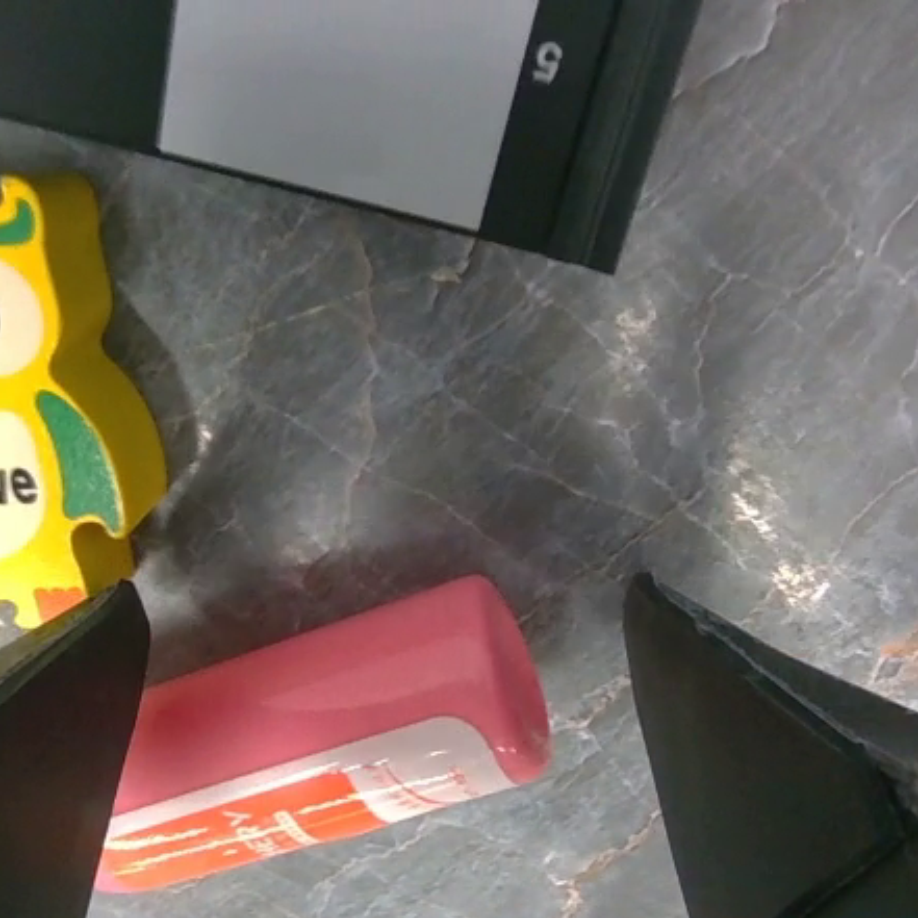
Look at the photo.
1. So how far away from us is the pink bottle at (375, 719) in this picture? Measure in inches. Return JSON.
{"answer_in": 5}
